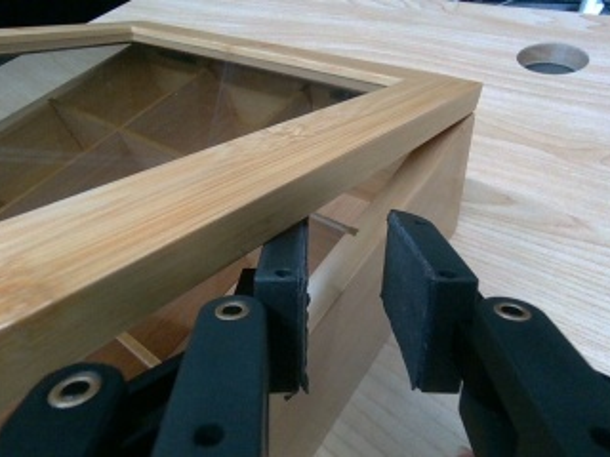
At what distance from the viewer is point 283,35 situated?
0.43 m

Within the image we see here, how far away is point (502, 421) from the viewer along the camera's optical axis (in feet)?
0.20

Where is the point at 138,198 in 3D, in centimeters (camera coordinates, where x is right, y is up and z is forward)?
(-3.1, 0.6, 7.8)

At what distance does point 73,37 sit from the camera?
245 millimetres

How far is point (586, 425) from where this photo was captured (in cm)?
4.6

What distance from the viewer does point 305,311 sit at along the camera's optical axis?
8.1 cm

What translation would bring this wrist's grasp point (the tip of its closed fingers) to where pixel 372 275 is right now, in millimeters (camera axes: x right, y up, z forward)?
(12, -8, 17)

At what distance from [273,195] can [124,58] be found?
0.769 feet

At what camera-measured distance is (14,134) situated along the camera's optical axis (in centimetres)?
20.9

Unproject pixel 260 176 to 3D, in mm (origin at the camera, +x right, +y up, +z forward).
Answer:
(-10, 11, 89)

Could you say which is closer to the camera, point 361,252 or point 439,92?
point 361,252

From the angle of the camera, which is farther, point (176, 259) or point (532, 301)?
point (532, 301)

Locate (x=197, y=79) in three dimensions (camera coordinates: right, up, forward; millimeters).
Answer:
(-62, 86, 238)

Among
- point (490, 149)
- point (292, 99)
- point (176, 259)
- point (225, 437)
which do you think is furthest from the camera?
point (490, 149)

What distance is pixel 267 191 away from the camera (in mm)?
84

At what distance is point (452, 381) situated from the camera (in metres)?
0.08

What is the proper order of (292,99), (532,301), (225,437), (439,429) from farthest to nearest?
(292,99), (532,301), (439,429), (225,437)

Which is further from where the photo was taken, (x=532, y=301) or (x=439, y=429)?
(x=532, y=301)

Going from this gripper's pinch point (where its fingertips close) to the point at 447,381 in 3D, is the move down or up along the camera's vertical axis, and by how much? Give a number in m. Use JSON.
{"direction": "down", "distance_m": 0.022}

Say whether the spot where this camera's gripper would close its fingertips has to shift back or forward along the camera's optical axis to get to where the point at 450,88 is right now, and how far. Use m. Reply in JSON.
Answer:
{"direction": "forward", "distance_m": 0.057}

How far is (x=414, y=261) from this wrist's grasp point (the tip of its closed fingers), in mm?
34

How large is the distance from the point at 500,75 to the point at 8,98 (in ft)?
1.06

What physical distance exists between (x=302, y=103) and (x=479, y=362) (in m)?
0.17

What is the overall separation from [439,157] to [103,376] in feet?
0.47

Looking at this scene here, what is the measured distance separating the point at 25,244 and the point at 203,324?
0.03 metres

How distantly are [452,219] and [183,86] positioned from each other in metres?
0.16

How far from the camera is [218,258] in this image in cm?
7.8
